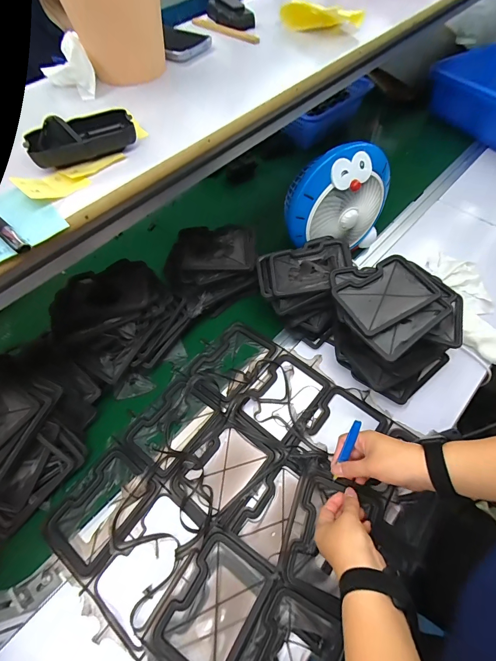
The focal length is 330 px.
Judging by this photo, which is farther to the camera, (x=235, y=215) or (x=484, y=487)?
(x=235, y=215)

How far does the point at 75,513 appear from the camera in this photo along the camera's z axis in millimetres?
516

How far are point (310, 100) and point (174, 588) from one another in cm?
73.2

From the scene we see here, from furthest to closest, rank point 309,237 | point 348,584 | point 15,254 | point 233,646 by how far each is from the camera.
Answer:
point 309,237, point 233,646, point 348,584, point 15,254

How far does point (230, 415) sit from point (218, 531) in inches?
6.73

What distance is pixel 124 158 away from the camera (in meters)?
0.367

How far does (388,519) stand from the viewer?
1.656ft

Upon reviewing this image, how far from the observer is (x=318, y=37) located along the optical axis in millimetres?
520

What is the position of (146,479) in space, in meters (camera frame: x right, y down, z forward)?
(-0.163, 0.238, 0.529)

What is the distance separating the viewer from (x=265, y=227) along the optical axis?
1065 millimetres

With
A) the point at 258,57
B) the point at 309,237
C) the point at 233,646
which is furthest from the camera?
the point at 309,237

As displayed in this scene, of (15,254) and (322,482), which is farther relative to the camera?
(322,482)

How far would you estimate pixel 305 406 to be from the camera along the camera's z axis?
58.6 centimetres

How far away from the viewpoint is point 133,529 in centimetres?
50.6

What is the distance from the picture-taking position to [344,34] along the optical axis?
513 mm

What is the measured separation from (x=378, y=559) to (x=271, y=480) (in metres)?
0.189

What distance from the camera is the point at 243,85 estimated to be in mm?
558

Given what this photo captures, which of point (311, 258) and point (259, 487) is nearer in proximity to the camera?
point (259, 487)

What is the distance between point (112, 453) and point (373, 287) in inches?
20.46

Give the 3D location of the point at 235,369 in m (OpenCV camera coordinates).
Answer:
(-0.023, 0.075, 0.632)

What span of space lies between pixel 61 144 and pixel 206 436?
44.8 cm

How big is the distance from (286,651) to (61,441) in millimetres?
438

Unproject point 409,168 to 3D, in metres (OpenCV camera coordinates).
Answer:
(0.659, -0.661, 1.348)
